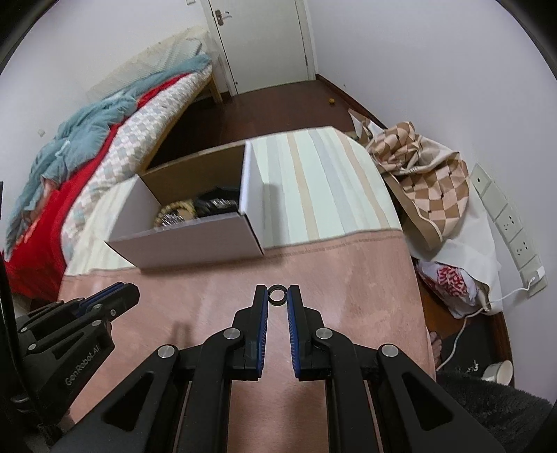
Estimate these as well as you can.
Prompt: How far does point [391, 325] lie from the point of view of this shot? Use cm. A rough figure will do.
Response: Looks like 17 cm.

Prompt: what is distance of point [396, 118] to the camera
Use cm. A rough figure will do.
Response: That's 85 cm.

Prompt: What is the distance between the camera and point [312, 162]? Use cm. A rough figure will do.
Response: Looks like 30 cm.

